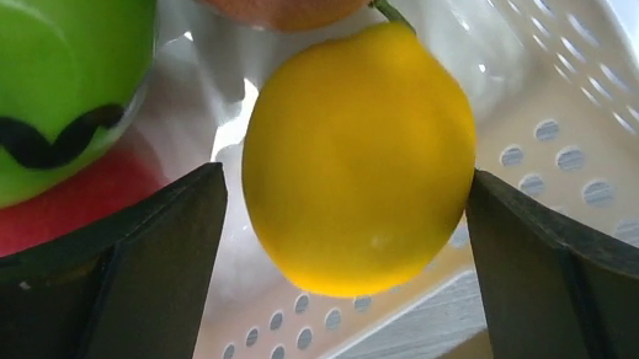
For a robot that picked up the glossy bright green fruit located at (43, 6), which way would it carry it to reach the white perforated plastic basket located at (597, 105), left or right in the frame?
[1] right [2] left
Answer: [1]
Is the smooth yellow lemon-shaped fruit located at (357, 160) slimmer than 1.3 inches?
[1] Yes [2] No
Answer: [2]
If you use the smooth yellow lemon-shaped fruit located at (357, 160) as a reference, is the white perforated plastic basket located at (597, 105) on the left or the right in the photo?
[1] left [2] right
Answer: [2]
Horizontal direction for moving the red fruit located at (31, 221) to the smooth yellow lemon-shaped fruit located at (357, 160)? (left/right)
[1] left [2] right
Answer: [2]
